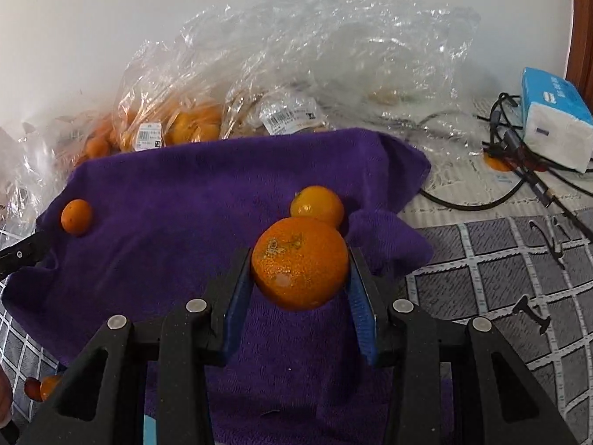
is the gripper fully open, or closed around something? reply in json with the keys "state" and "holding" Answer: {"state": "closed around something", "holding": "orange"}
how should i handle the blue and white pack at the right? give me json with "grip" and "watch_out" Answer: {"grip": "light, so the soft pack isn't crushed", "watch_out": "the black cables right beside it"}
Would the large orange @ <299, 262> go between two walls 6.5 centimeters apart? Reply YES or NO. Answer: YES.
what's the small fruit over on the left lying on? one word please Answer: towel
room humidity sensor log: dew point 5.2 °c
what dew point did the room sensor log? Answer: the sensor logged a dew point of 5.2 °c.
